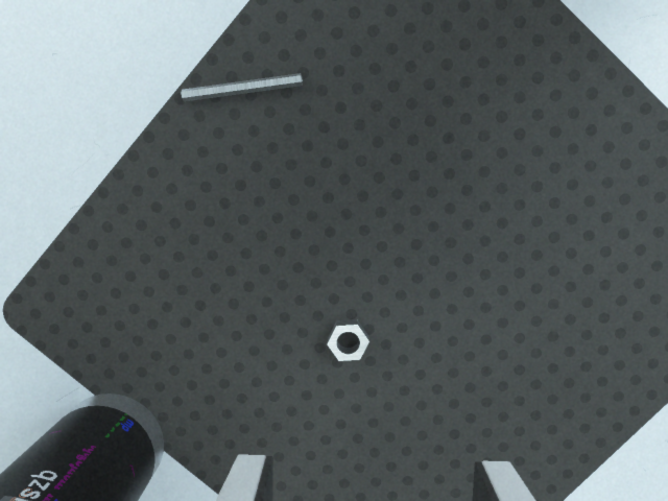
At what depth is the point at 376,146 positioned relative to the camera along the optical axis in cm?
27.0

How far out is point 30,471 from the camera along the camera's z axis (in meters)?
0.219

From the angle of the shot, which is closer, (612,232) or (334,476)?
(612,232)

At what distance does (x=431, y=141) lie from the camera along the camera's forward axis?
10.61 inches

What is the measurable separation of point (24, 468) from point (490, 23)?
0.960 feet

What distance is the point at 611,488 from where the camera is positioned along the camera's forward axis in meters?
0.299

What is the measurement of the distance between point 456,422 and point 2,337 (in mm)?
254

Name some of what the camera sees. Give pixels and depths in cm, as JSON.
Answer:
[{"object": "nut", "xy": [352, 351], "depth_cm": 28.1}]

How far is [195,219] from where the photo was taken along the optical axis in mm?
277

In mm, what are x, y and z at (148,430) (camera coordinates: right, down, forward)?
(-100, 97, 283)

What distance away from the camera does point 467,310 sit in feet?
0.930

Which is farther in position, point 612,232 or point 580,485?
point 580,485

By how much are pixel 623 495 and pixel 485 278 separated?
0.151 metres

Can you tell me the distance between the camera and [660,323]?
28.3cm

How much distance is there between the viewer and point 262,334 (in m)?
0.287

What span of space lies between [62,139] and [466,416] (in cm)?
26.2

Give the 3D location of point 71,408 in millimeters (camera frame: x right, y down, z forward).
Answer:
(-147, 89, 295)

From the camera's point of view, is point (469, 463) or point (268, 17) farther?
point (469, 463)
